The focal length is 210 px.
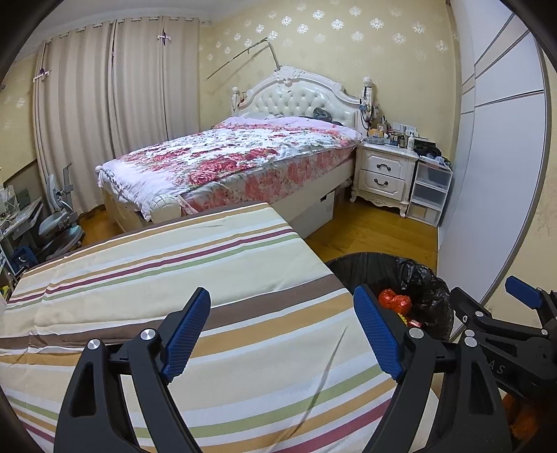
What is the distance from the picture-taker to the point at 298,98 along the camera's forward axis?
1.985 meters

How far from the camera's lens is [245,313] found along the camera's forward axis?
231 mm

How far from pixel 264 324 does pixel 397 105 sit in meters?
2.172

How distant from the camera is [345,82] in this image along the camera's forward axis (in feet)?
5.547

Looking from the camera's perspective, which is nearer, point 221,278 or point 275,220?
point 221,278

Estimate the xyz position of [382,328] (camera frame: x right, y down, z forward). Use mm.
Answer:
(42, 39, 76)

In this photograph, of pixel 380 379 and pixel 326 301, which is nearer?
pixel 380 379

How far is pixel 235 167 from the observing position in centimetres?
75.9

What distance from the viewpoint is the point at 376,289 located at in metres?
0.394

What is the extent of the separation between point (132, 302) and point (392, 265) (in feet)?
1.552

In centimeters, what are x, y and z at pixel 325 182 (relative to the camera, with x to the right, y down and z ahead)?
(29.2, -34.2, 136.2)

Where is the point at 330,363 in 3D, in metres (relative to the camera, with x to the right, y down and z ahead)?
(0.047, 0.124, 0.175)

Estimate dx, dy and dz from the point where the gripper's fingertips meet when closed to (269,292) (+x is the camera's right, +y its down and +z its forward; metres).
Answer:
(-0.015, 0.036, 0.125)

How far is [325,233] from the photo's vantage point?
1.463 meters

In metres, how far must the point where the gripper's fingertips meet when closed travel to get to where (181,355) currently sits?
0.075

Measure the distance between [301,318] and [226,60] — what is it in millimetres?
3420

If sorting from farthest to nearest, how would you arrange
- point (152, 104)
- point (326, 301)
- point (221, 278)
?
1. point (152, 104)
2. point (221, 278)
3. point (326, 301)

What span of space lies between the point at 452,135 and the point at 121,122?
358.7 centimetres

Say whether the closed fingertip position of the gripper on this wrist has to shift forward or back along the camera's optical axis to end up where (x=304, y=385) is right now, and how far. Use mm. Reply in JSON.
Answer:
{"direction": "forward", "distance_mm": 28}

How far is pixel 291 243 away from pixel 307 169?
859 mm

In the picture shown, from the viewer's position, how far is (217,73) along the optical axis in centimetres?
245.1

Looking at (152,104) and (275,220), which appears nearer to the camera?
(275,220)

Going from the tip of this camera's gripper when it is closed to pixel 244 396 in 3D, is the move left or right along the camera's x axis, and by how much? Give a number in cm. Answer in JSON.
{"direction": "left", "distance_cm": 3.3}

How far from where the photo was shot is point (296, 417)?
0.131 metres

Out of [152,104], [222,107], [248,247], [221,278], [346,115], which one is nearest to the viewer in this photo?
[221,278]

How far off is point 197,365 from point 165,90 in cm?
319.7

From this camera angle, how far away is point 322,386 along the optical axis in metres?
0.156
